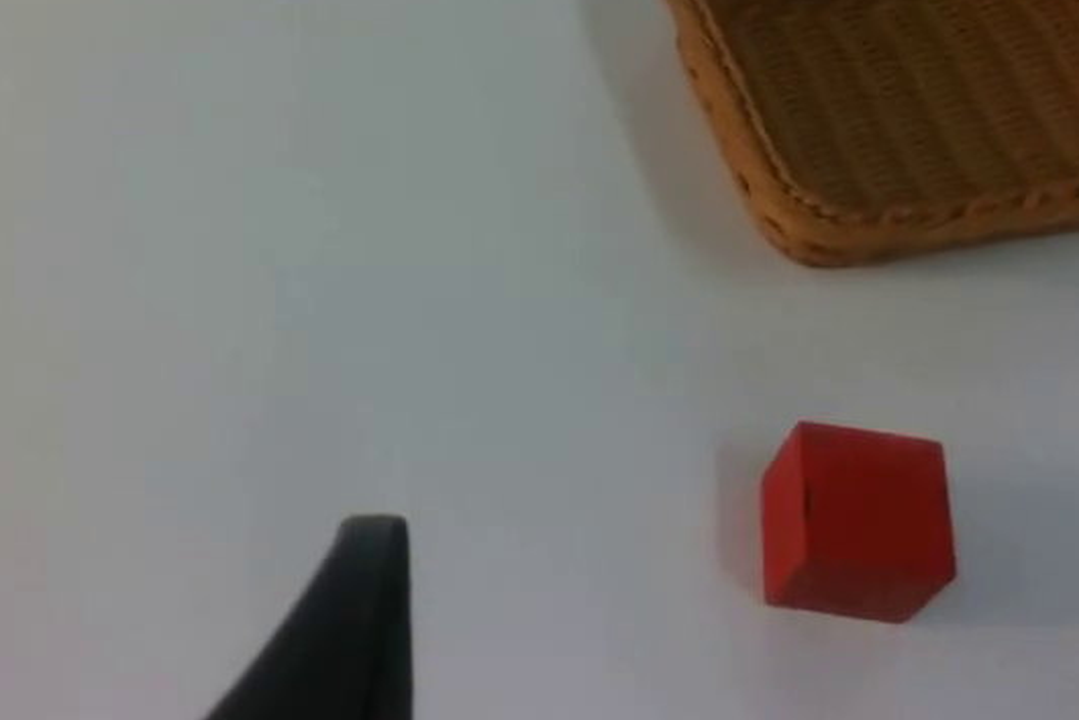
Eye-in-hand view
**Question:** Let's figure out how wide the red cube is. Tell me briefly.
**Answer:** For the red cube, the width is 6.5 cm.

**Question:** how far away is the red cube near x=857, y=523 from the basket near x=704, y=82
Use a full sentence.
**Answer:** The basket and the red cube sit about 19.1 cm from each other.

**Question:** Which is nearest the camera out of the red cube and the basket? Use a full sentence.
**Answer:** Of the red cube and the basket, nearest the camera position is the red cube.

